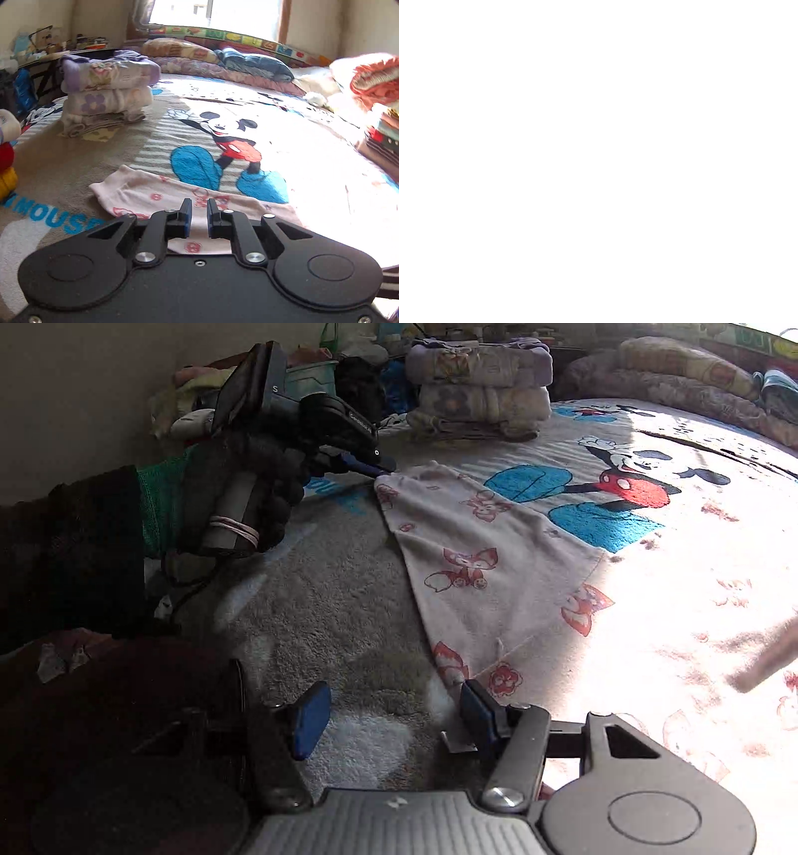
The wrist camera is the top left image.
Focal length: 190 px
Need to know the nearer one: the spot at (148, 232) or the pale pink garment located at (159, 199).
The spot at (148, 232).
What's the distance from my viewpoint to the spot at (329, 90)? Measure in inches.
41 inches.
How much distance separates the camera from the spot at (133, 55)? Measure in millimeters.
422 millimeters.
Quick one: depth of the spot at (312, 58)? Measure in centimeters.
142 centimeters.
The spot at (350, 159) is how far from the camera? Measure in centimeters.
41 centimeters.
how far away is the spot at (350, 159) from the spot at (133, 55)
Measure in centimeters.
68 centimeters.
